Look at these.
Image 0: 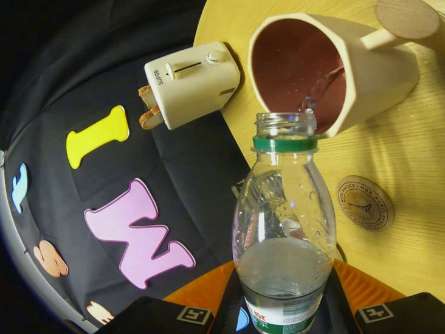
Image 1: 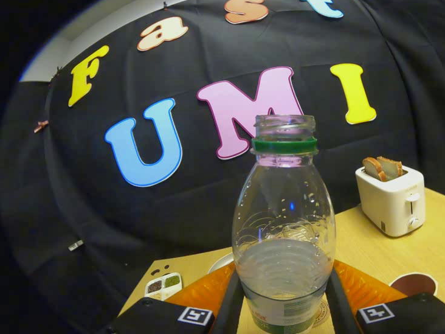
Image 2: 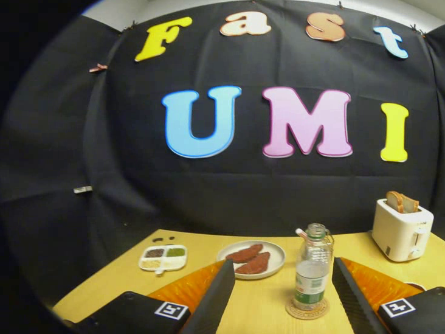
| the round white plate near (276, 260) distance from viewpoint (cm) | 48.2 |
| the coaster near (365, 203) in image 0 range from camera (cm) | 19.9 |
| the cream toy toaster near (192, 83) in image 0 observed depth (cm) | 29.2 |
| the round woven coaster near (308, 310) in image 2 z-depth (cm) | 26.0 |
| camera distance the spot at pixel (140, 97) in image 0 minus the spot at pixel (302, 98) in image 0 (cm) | 56.5 |
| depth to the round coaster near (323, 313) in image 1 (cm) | 21.7 |
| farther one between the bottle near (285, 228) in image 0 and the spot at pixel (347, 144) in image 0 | spot at pixel (347, 144) in image 0 |
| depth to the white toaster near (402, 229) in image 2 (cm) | 31.2 |
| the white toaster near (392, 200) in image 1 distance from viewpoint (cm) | 29.6 |
